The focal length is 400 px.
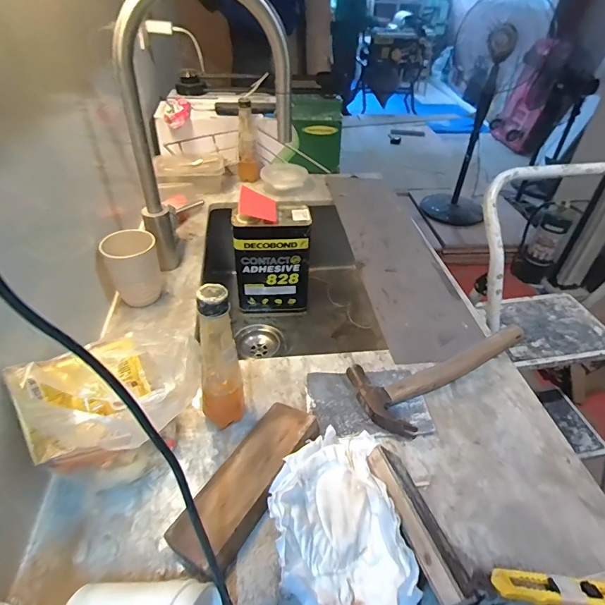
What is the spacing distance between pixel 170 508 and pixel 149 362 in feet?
0.497

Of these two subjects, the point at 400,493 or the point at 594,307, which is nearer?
the point at 400,493

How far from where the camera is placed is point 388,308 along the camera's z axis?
0.662 meters

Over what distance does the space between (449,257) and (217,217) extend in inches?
59.83

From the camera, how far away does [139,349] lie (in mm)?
428

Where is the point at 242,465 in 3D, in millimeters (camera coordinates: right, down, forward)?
(-62, 169, 414)

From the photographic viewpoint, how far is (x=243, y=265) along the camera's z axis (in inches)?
33.89

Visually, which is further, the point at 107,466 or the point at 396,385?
the point at 396,385

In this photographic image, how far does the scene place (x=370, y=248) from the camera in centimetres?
80.6

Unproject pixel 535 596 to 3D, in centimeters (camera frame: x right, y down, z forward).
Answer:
(19.5, 24.5, 33.4)

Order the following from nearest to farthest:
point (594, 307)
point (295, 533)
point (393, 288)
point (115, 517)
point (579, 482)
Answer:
point (295, 533) → point (115, 517) → point (579, 482) → point (393, 288) → point (594, 307)

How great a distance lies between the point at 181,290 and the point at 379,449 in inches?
16.62

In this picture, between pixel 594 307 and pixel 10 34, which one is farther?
pixel 594 307

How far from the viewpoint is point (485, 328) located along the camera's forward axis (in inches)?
24.97

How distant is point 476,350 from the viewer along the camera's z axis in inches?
22.48

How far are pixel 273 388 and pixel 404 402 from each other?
0.562 ft

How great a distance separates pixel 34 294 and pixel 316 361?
385mm

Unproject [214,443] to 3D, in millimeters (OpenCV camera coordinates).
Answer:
(-101, 163, 462)

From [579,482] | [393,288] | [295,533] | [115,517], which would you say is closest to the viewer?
[295,533]

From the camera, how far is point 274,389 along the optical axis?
52.5 centimetres

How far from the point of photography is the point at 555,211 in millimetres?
2018

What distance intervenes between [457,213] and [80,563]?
97.40 inches

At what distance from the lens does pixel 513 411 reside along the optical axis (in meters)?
0.517
